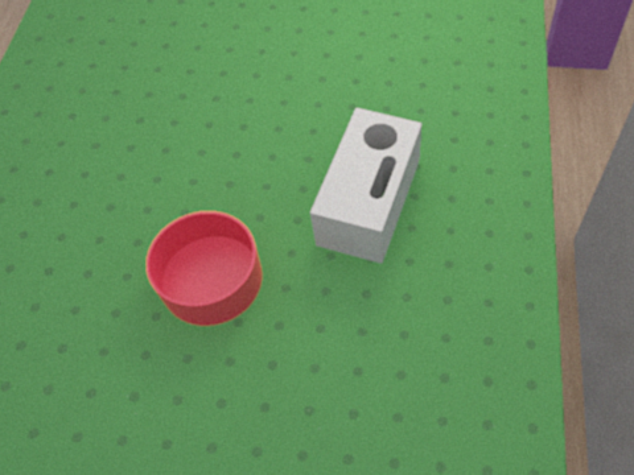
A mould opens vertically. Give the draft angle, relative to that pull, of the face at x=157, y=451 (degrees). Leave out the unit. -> 90
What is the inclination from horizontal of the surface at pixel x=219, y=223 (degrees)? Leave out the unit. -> 89
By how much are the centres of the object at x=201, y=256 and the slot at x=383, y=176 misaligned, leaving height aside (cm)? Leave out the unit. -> 24
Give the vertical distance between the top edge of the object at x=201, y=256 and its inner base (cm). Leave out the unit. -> 5
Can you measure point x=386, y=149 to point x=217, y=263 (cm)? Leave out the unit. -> 26
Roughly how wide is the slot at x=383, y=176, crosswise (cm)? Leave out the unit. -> 2
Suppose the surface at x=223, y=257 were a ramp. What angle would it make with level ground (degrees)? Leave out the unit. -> 0
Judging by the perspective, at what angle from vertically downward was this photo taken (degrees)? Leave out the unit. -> 32
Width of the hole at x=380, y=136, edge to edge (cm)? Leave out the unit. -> 5
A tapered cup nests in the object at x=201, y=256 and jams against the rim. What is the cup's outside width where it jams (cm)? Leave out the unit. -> 12
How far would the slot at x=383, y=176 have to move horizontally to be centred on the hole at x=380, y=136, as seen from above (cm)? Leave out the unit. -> 6
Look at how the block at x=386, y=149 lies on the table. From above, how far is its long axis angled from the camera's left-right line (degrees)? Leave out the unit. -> 70
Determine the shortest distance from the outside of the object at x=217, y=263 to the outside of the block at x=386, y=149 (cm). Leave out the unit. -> 7
